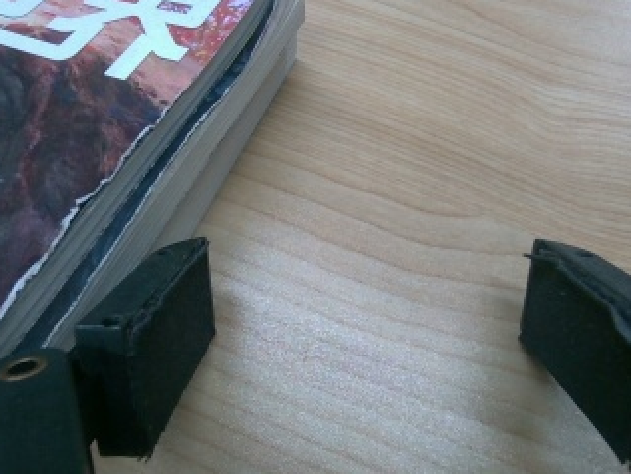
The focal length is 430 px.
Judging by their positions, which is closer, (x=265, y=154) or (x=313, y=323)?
(x=313, y=323)

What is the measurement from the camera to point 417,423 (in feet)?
0.30

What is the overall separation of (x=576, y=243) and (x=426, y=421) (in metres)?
0.06

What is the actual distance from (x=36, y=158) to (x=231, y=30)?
5.0 centimetres

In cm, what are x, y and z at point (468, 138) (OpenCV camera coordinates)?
(4.7, -3.0, 13.0)

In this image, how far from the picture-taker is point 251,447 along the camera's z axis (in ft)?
0.30

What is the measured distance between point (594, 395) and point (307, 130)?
0.326ft

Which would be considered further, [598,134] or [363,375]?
[598,134]

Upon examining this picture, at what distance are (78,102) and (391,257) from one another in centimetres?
8.0

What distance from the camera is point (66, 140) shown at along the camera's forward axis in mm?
88

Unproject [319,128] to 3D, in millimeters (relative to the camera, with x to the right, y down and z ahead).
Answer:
(1, -33, 134)

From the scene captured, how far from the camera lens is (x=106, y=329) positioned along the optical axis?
0.192 ft

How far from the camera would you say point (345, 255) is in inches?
4.41

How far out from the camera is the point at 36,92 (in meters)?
0.10

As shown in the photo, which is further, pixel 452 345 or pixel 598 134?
pixel 598 134

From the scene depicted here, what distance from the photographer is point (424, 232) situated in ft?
0.38

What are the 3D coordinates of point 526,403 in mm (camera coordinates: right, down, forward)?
(46, 37, 93)

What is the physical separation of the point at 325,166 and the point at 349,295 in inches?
1.60

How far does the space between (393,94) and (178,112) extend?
0.07 m

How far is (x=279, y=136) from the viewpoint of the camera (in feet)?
0.43

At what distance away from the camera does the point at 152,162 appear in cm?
8.9
